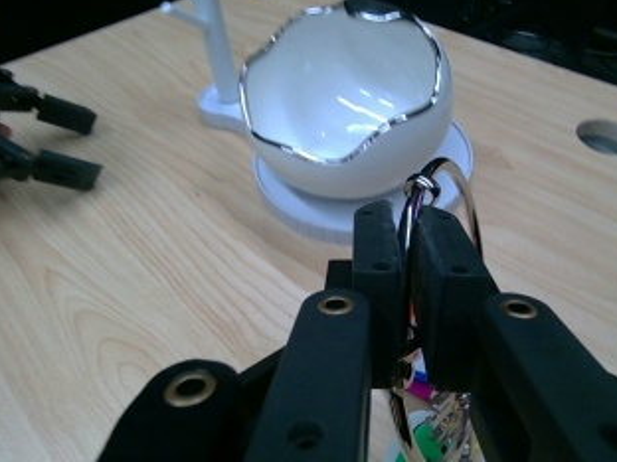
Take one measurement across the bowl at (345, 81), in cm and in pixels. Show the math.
True size ≈ 12.8 cm
Edge pixels: (274, 171), (426, 27)
Size in the image = √((426 - 274)² + (171 - 27)²) = 209 px
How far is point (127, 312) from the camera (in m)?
0.260
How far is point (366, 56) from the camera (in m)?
0.315
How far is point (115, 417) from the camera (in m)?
0.220
